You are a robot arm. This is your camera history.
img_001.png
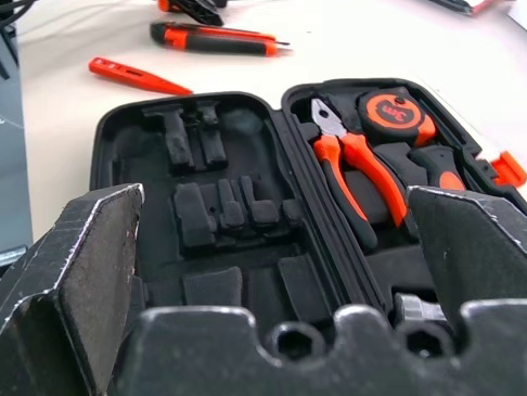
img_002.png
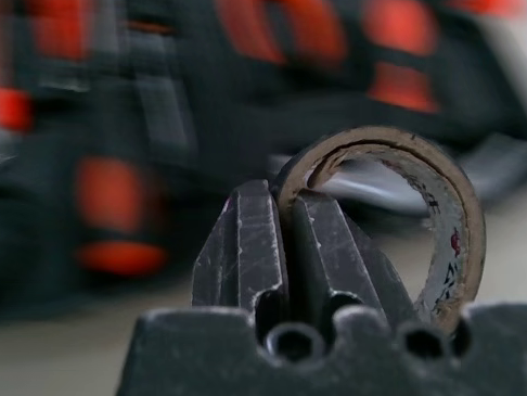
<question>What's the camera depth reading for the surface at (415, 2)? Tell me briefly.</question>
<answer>Somewhere near 22.6 cm.</answer>
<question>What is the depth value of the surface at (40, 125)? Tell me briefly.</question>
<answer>I'd estimate 18.7 cm.</answer>
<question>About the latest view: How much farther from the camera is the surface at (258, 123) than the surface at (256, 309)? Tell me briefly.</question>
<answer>Around 12.3 cm, I think.</answer>
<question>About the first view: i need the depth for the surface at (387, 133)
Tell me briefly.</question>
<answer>34.6 cm.</answer>
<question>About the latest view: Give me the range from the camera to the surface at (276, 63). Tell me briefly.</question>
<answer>I'd estimate 20.8 cm.</answer>
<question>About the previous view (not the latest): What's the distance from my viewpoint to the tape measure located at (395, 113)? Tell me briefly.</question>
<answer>Roughly 36.0 cm.</answer>
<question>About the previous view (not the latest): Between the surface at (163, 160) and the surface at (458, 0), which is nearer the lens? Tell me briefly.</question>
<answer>The nearer one is the surface at (163, 160).</answer>
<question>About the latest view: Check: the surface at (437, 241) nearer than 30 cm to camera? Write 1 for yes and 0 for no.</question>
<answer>1</answer>
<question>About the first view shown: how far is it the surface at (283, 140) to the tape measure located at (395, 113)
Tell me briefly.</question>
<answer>That's roughly 10.4 cm.</answer>
